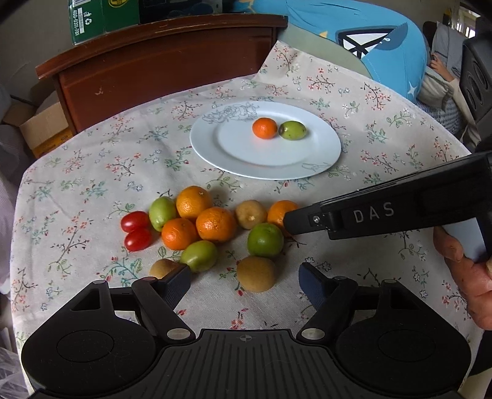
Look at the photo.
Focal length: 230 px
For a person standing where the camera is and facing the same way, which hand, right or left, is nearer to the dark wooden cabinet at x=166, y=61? Left
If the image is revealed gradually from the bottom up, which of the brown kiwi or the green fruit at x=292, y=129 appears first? The brown kiwi
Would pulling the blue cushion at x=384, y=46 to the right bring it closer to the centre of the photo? No
